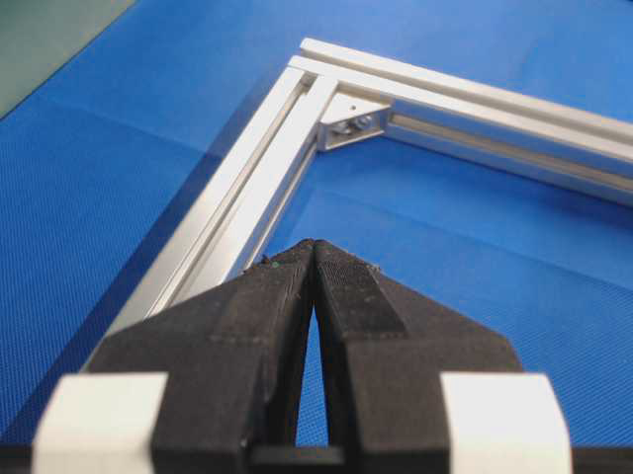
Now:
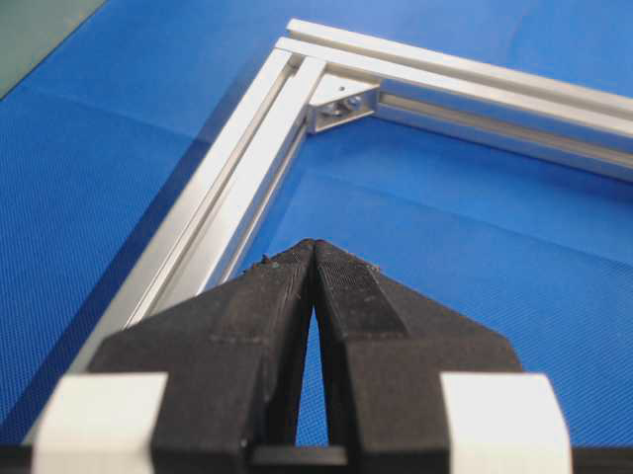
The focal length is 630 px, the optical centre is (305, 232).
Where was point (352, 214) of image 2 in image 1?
[360, 233]
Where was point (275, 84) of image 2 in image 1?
[287, 101]
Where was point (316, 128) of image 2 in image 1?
[327, 146]
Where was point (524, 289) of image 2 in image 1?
[529, 313]
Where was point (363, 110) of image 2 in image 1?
[373, 129]
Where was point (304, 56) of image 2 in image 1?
[316, 75]
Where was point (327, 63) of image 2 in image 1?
[339, 82]
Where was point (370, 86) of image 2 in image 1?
[381, 106]
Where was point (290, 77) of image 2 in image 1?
[302, 95]
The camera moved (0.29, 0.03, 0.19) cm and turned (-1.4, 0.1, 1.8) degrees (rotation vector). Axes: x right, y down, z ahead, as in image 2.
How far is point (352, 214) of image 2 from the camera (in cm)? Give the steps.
Match in image 1: (360, 233)
Lens distortion: small
Without the rotation = (360, 233) rotated by (1.4, -0.1, -1.8) degrees = (359, 216)
Shift in x = 359 - 352 = 7 px, too small to triangulate
Depth by eye ≈ 30.1 cm
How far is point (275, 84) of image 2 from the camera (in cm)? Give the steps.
Match in image 1: (287, 101)
Lens distortion: small
Without the rotation = (287, 101) rotated by (1.4, -0.1, -1.8) degrees = (281, 86)
Shift in x = 281 - 275 = 6 px, too small to triangulate
Depth by eye ≈ 32.9 cm
